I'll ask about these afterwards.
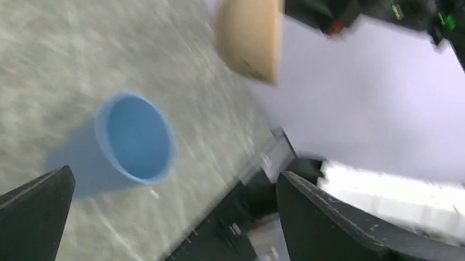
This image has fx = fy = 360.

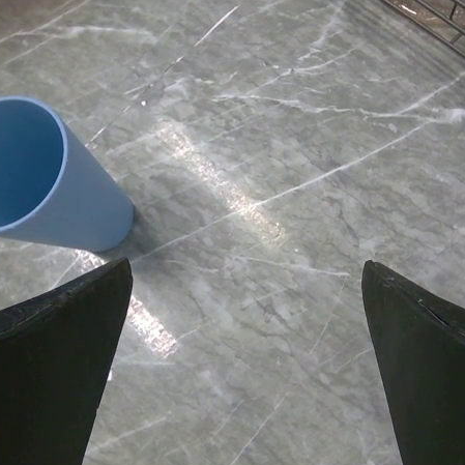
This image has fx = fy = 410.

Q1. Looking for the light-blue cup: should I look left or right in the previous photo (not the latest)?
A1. left

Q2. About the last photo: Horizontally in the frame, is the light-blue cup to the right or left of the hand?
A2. left

